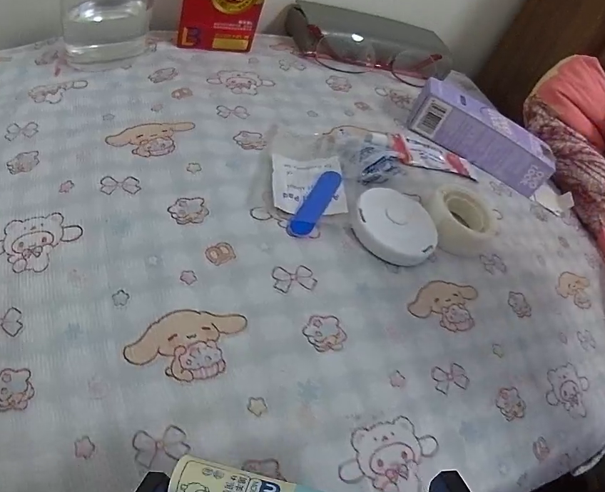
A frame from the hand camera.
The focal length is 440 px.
Taking depth into account, what's the distance between the spot at pixel column 119, row 101 and the spot at pixel column 344, row 475 (mm)?

245 mm

Taking depth into account, what's the distance between the spot at pixel column 484, row 348 and the spot at pixel column 511, row 407 (mm)?

34 mm

Taking depth into account, what's the distance between the spot at pixel column 429, row 246 and the spot at pixel column 185, row 205 (mm)?

127 mm

Would you say the spot at pixel column 501, row 235 or the spot at pixel column 185, row 205 is farther from the camera?

The spot at pixel column 501, row 235

Estimate the camera's range to the spot at pixel column 484, row 348. (Unit: mm)

210 mm

In this image, which is closer: the spot at pixel column 511, row 407 or the spot at pixel column 344, row 475?

The spot at pixel column 344, row 475

Tell me the distance between the camera and the spot at pixel column 429, row 246. (Unit: mm)

229 mm

